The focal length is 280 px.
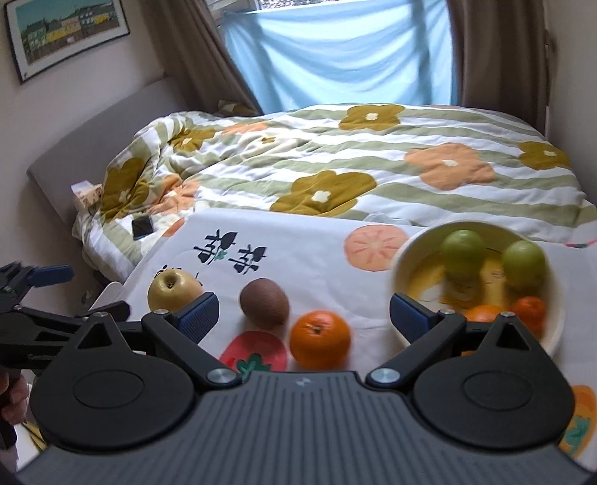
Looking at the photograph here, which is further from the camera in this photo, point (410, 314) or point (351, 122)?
point (351, 122)

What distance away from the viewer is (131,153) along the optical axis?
95.8cm

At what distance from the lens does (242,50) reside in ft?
4.774

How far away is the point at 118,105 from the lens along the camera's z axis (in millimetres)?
1144

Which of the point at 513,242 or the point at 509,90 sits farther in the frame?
the point at 509,90

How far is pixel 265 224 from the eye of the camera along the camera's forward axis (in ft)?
1.421

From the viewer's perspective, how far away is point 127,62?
1196mm

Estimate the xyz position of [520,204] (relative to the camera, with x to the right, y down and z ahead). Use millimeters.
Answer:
(574, -69, 566)

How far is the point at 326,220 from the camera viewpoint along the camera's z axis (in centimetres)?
40.9

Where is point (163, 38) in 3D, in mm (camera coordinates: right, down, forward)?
(-911, -1256, 1331)

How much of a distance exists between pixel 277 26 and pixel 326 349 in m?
1.690

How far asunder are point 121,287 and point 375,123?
105.7 centimetres

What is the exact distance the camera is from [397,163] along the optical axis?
2.648 feet

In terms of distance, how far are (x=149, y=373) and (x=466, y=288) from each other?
30.2 cm

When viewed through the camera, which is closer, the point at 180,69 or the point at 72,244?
the point at 72,244

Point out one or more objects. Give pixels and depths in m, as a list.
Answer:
- small box (86, 194): 0.948 m
- blue sheet (335, 56): 1.343 m
- apple (172, 290): 0.290 m
- flowered quilt (335, 168): 0.855 m
- cream bowl (403, 257): 0.284 m
- kiwi (263, 302): 0.285 m

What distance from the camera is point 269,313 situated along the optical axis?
0.916 feet

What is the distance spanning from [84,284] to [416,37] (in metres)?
2.102
